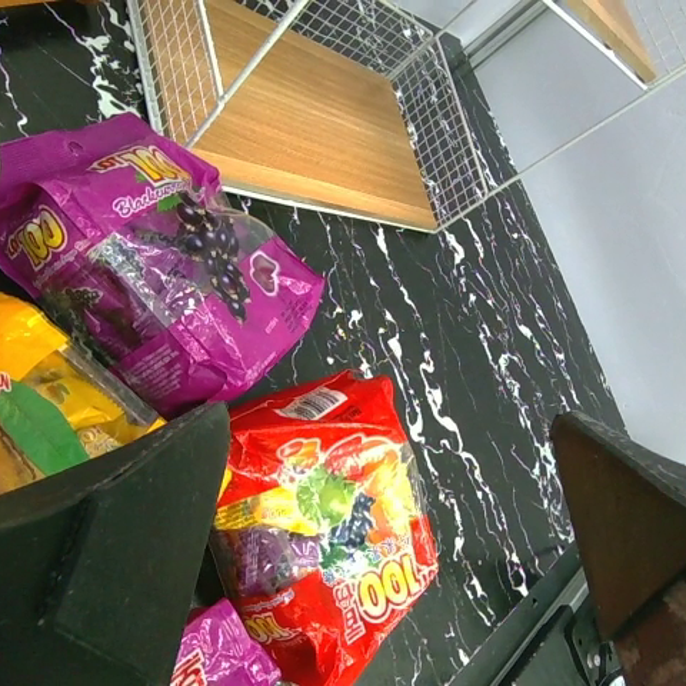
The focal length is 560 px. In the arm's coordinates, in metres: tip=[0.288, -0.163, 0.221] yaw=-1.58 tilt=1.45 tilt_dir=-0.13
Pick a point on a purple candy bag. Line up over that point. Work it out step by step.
Purple candy bag: pixel (219, 656)
Spot straight below the gripper: (104, 537)
Offset right in the picture ≈ 0.050 m
Offset up in the picture ≈ -0.053 m
Picture right, in the arm's axes = (cos(yaw), sin(yaw)) = (cos(-1.58), sin(-1.58)) = (-0.009, -1.000)
Picture up, in the arm's axes = (-sin(yaw), cos(yaw)) = (1.000, -0.009)
Move = offset right × picture right + offset up × picture up = 0.050 × (-0.009, -1.000) + (-0.053) × (1.000, -0.009) = (-0.053, -0.050) m
New position = tip + move = (0.288, -0.163) + (-0.053, -0.050) = (0.235, -0.213) m
Distance to move = √((-0.053)² + (-0.050)²) = 0.073 m
Already lined up (within 0.02 m)? 0.073 ≥ 0.02, so no
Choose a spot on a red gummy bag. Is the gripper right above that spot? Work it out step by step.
Red gummy bag: pixel (323, 546)
Spot straight below the gripper: (104, 537)
Offset right in the picture ≈ 0.101 m
Offset up in the picture ≈ 0.004 m
Picture right, in the arm's axes = (cos(yaw), sin(yaw)) = (cos(-1.58), sin(-1.58)) = (-0.009, -1.000)
Picture up, in the arm's axes = (-sin(yaw), cos(yaw)) = (1.000, -0.009)
Move = offset right × picture right + offset up × picture up = 0.101 × (-0.009, -1.000) + 0.004 × (1.000, -0.009) = (0.003, -0.101) m
New position = tip + move = (0.288, -0.163) + (0.003, -0.101) = (0.291, -0.264) m
Distance to move = √(0.003² + (-0.101)²) = 0.101 m
Lined up (within 0.02 m)? 0.101 ≥ 0.02, so no
